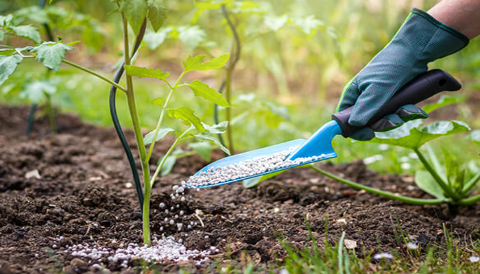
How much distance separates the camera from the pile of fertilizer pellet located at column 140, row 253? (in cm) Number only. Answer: 67.0
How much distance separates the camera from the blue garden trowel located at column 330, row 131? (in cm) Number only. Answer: 73.4
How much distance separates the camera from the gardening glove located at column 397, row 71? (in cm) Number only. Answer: 73.3
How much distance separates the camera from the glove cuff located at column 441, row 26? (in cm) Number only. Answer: 72.2
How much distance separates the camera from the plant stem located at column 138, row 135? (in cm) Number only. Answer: 67.4
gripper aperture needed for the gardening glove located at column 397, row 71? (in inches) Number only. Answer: 3.7
